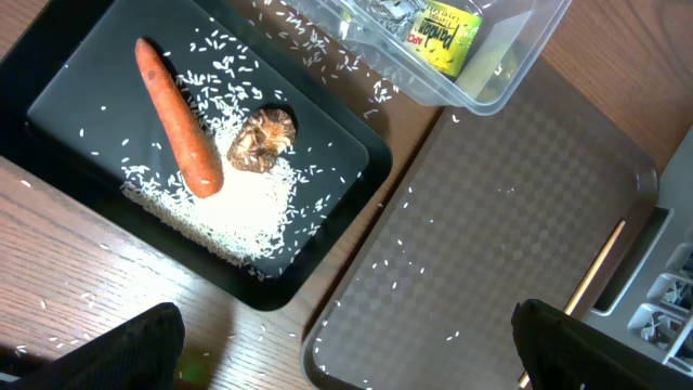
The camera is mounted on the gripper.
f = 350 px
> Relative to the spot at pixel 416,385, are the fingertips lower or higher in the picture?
Higher
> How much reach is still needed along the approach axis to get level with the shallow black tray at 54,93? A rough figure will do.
22 centimetres
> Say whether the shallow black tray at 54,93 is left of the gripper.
Yes
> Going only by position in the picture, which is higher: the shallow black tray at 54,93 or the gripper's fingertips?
The shallow black tray at 54,93
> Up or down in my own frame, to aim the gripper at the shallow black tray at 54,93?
Up
